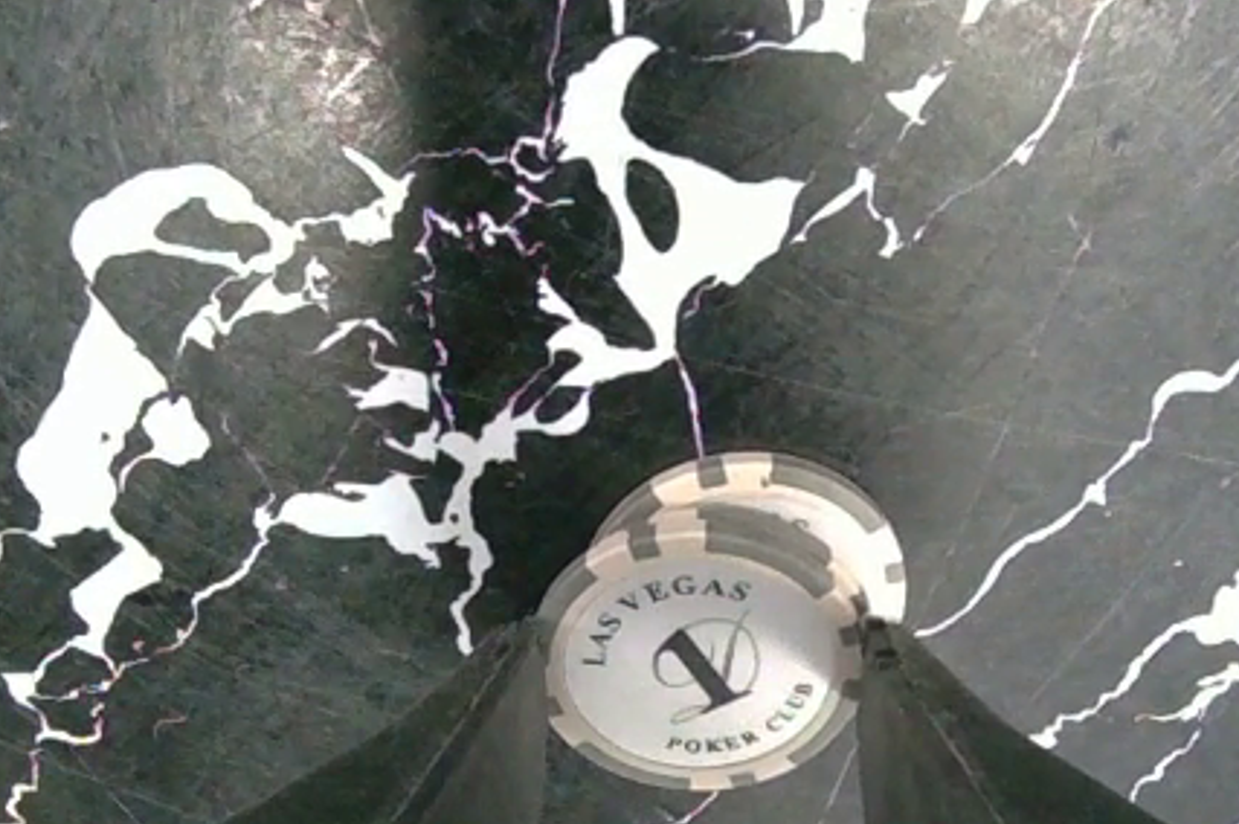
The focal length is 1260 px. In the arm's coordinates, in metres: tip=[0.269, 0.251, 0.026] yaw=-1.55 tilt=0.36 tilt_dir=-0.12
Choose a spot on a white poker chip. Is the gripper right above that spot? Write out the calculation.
White poker chip: at (700, 616)
Spot straight below the gripper: (700, 646)
Gap right in the image ≈ 0.000 m
Gap up in the image ≈ 0.006 m
Image right, in the arm's axes = (cos(yaw), sin(yaw)) = (cos(-1.55), sin(-1.55)) = (0.021, -1.000)
Image up, in the arm's axes = (-sin(yaw), cos(yaw)) = (1.000, 0.021)
Move = gap right × image right + gap up × image up = 0.000 × (0.021, -1.000) + 0.006 × (1.000, 0.021) = (0.006, 0.000) m
Goal = tip + move = (0.269, 0.251) + (0.006, 0.000) = (0.275, 0.251) m
Length of the move = √(0.006² + 0.000²) = 0.006 m
Lined up (within 0.02 m)? 0.006 < 0.02, so yes
